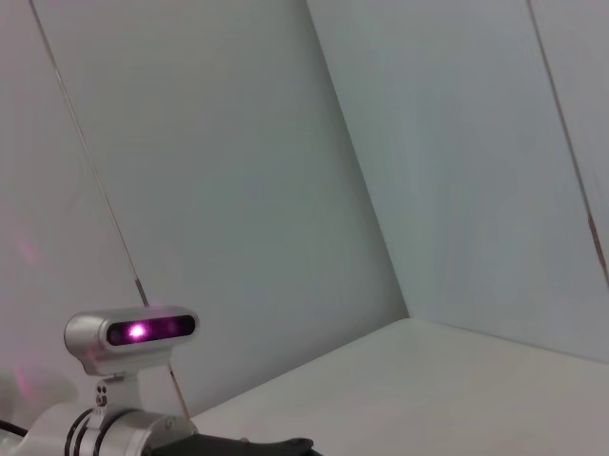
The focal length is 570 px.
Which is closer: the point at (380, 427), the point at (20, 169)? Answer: the point at (380, 427)
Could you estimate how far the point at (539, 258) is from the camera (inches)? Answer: approx. 24.8 inches
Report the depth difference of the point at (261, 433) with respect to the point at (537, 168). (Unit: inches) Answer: approx. 3.9 inches
